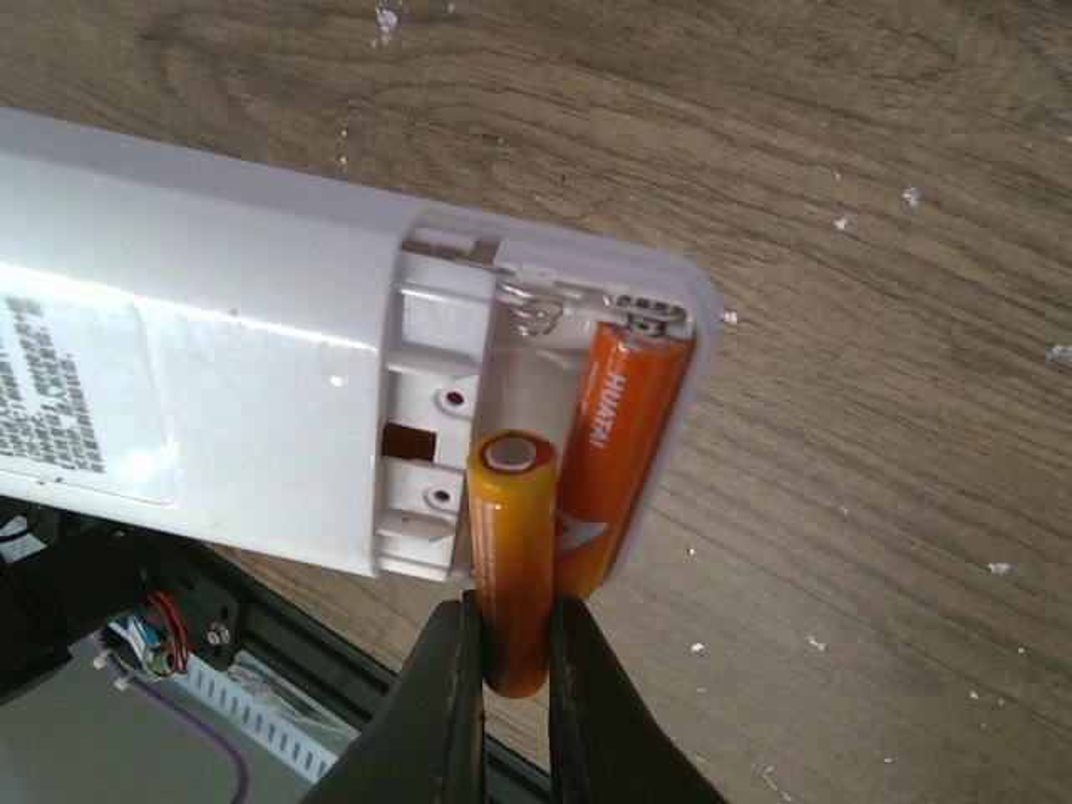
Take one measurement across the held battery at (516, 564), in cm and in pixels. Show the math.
Real span ≈ 1.0 cm
Edges: (473, 564), (553, 564)
Apparent span = 553 - 473 = 80 px
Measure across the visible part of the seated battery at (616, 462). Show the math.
Real span ≈ 1.0 cm
Edges: (567, 451), (649, 471)
Apparent span = sqrt((649 - 567)^2 + (471 - 451)^2) = 84 px
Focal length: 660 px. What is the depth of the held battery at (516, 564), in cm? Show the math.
Distance = focal length * real span / apparent span = 660 * 1.0 / 80 = 8.2 cm
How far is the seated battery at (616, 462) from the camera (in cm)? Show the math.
Distance = focal length * real span / apparent span = 660 * 1.0 / 84 = 7.9 cm
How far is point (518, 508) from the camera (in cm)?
7.7
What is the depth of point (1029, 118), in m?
0.210
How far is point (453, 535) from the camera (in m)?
0.088
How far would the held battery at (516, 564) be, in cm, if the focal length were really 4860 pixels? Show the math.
Distance = focal length * real span / apparent span = 4860 * 1.0 / 80 = 60.8 cm
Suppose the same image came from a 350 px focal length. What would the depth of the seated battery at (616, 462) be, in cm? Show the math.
Distance = focal length * real span / apparent span = 350 * 1.0 / 84 = 4.2 cm
